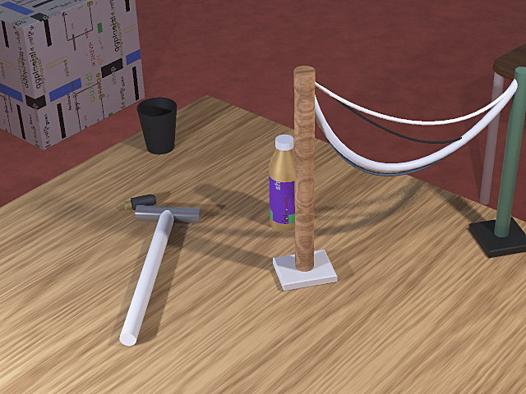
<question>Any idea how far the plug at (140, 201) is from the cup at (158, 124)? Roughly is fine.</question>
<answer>19 cm</answer>
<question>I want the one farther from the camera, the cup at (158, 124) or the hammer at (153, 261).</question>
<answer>the cup</answer>
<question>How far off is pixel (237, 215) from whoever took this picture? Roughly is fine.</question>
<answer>175 cm</answer>
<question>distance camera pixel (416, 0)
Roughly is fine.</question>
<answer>426 cm</answer>
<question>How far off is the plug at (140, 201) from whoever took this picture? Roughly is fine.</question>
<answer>176 cm</answer>
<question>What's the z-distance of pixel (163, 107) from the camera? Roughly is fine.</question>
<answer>193 cm</answer>
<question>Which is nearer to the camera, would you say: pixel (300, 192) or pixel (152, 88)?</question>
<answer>pixel (300, 192)</answer>
